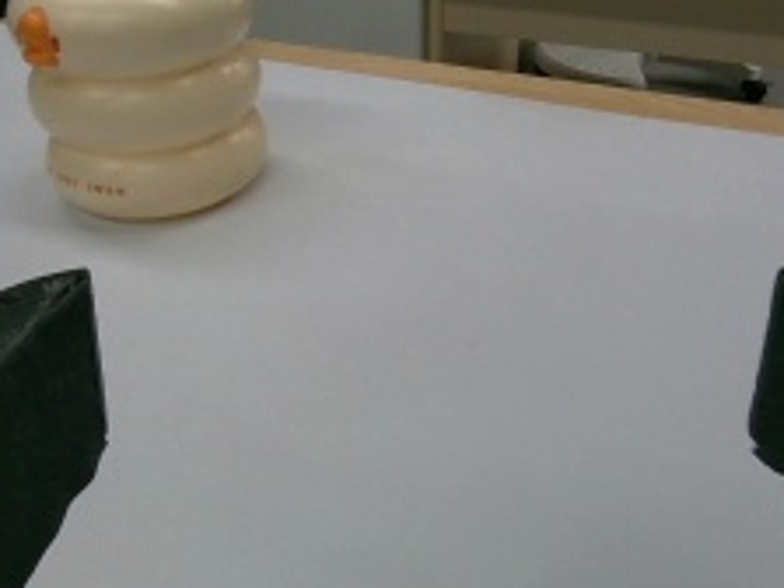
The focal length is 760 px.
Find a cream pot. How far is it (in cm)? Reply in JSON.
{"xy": [141, 82], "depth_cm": 30.5}
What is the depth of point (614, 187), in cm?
35.1
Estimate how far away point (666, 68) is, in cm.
200.5
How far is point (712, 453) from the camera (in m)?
0.213
